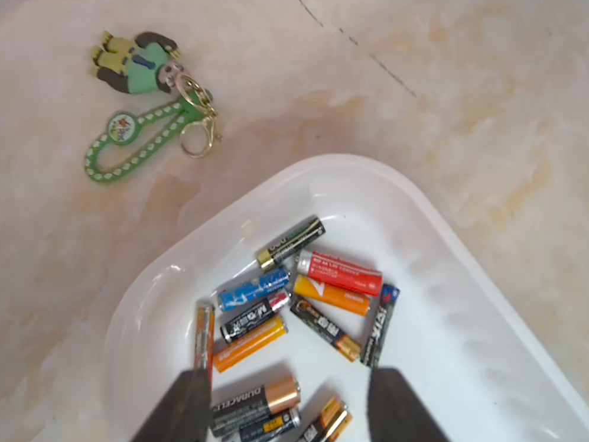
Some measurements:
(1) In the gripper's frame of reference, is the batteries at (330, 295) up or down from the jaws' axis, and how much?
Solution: The TCP, moving up or down in the tool frame to center on the batteries at (330, 295), needs to go 74 mm down.
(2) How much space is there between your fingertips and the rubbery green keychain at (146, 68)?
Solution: The gap between the jaw tips and the rubbery green keychain at (146, 68) is about 223 mm.
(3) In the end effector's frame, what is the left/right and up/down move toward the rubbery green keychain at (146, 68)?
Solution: To line the gripper up with the rubbery green keychain at (146, 68) in its own frame, it should move 92 mm left and 22 mm up.
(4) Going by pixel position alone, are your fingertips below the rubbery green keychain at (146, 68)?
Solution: Yes.
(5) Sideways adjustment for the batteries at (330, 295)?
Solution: To be in line with the batteries at (330, 295), the fingertips should slide 26 mm right.
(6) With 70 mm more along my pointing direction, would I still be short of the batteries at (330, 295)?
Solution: Yes.
